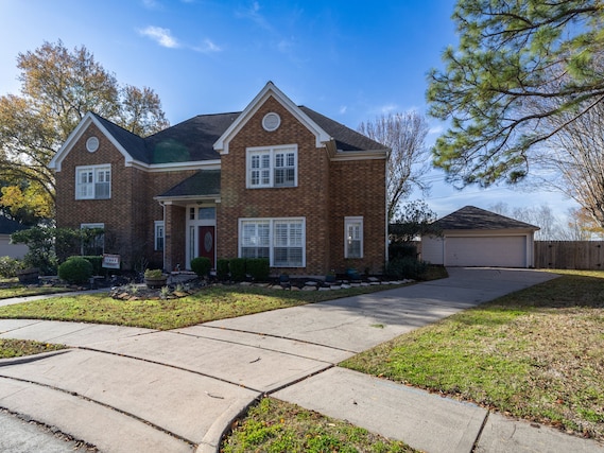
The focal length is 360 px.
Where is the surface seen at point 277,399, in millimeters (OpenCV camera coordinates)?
(-254, 1783, 3727)

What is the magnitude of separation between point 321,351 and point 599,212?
16.4 meters

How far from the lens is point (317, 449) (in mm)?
2807

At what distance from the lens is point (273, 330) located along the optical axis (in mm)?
6646

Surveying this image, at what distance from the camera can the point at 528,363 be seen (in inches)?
185

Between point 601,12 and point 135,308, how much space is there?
10819 mm

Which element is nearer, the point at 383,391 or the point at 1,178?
the point at 383,391

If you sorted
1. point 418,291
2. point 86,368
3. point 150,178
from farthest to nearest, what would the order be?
point 150,178 > point 418,291 > point 86,368

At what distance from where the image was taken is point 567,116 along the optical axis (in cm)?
1292

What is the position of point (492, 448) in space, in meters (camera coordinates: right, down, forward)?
(1.50, 1.75, 2.88)

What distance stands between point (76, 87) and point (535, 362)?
3118cm

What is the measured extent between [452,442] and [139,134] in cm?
3152

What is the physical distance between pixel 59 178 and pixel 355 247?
48.9 ft

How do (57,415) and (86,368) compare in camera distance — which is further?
(86,368)

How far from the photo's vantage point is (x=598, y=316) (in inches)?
299

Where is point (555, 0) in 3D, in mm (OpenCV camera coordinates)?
(4538, -4048, 6544)

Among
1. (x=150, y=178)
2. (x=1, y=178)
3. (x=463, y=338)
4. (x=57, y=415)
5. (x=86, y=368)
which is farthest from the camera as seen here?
(x=1, y=178)

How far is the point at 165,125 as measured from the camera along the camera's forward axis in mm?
30452

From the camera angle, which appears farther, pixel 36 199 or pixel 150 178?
pixel 36 199

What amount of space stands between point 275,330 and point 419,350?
2.59 m

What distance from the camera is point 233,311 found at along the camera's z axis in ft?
27.2

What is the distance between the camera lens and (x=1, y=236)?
97.3 ft

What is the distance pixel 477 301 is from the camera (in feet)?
32.1
